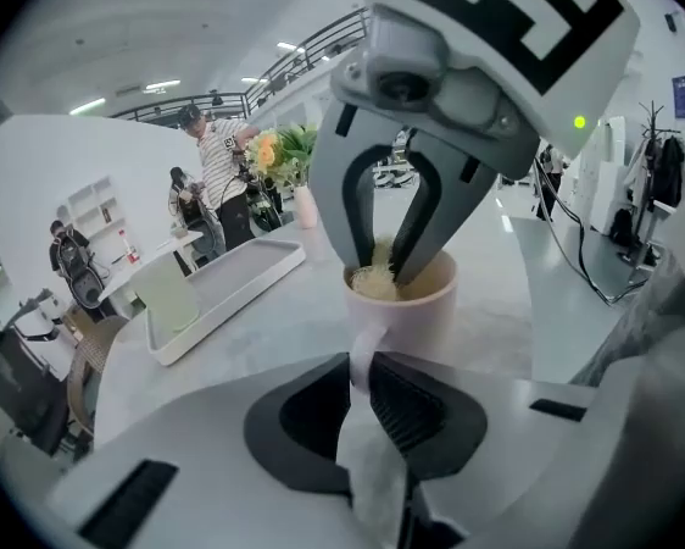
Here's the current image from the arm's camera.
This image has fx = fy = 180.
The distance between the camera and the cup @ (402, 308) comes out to 8.9 centimeters.
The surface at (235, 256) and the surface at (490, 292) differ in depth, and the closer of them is the surface at (490, 292).
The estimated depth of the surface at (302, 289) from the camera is 28.6 centimeters.
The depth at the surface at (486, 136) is 6.9 centimeters.
